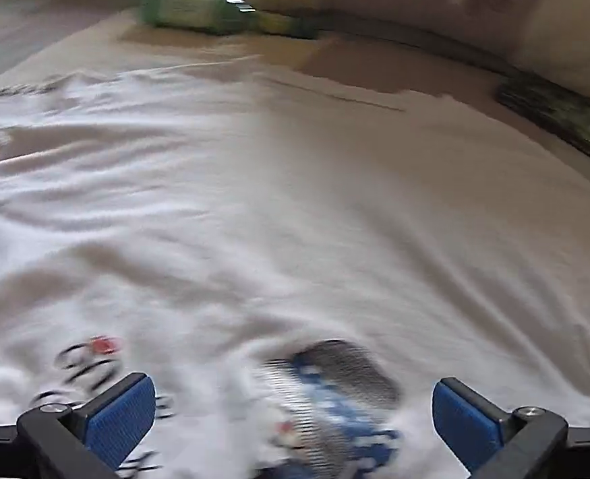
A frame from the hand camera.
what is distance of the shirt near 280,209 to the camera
The estimated depth of the shirt near 280,209 from the camera is 299 mm.

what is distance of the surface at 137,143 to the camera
The estimated depth of the surface at 137,143 from the camera is 366 mm.

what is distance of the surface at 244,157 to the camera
The estimated depth of the surface at 244,157 from the camera is 343 mm.

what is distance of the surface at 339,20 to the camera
The estimated depth of the surface at 339,20 from the camera is 547 mm.

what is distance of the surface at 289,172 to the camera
The estimated depth of the surface at 289,172 from the camera is 327 mm.

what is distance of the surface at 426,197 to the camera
The estimated depth of the surface at 426,197 from the camera is 308 mm.

